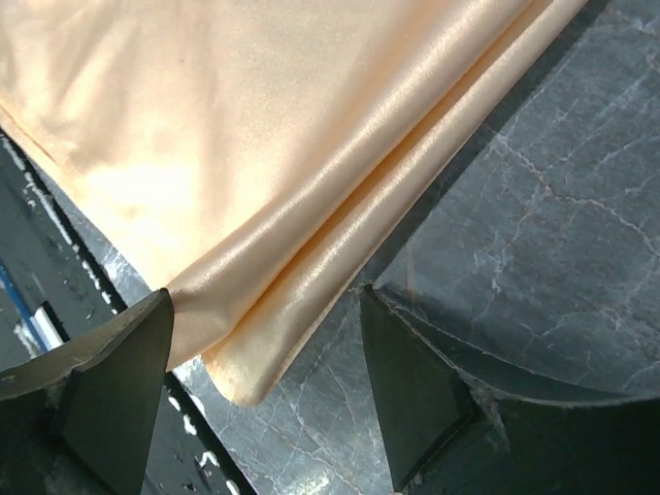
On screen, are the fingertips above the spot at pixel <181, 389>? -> Yes.
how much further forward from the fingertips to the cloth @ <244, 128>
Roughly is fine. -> 0.07 m.
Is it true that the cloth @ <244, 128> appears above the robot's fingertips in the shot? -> Yes.
